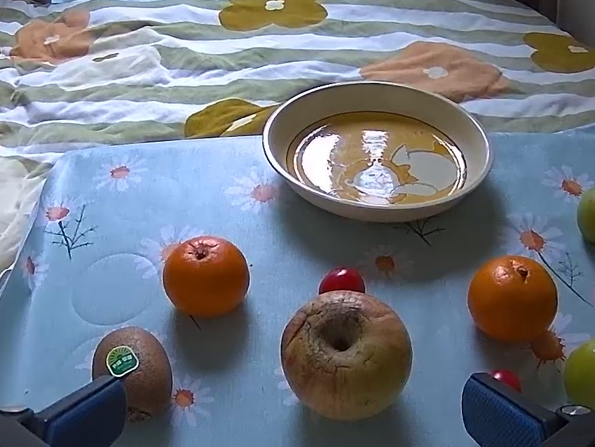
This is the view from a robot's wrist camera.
Question: Hey, could you tell me where the wrinkled yellow apple sits relative to the gripper camera? Give me x, y, z in m, with the axes defined as x right, y down, z forward.
Answer: 0.026, 0.048, 0.264

Question: so where's the kiwi relative to the camera? x, y, z please, in m, axes x right, y down, z forward.
Answer: -0.088, 0.065, 0.282

